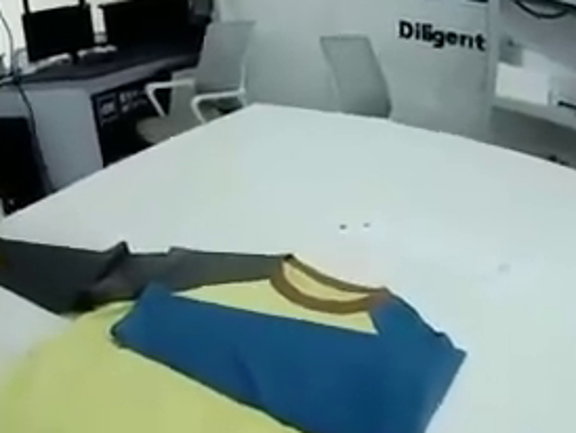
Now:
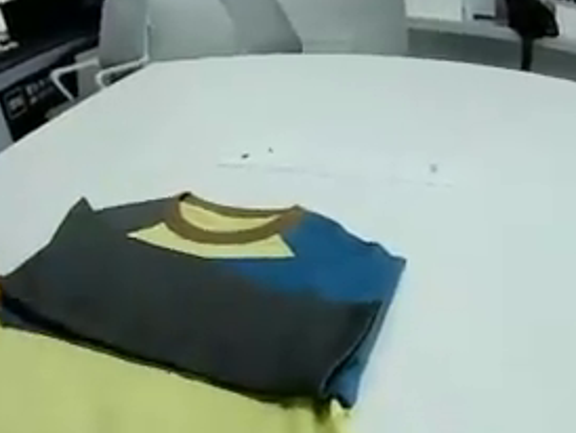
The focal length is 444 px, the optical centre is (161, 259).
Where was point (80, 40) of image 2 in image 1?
[179, 59]
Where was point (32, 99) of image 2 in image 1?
[124, 107]
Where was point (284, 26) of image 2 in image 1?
[379, 82]
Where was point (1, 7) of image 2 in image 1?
[103, 8]
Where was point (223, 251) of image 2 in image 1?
[317, 316]
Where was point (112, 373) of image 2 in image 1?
[213, 406]
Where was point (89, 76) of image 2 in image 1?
[183, 97]
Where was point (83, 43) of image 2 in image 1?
[181, 61]
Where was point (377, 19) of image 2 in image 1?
[466, 91]
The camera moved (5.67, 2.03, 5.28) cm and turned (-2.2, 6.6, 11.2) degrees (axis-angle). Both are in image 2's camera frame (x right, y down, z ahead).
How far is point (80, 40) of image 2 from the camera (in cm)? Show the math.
Same point in image 1: (179, 59)
Lens distortion: too large to triangulate
Depth by eye ≈ 234.0 cm
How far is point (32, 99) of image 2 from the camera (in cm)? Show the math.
Same point in image 1: (124, 107)
Lens distortion: too large to triangulate
Depth by eye ≈ 218.2 cm
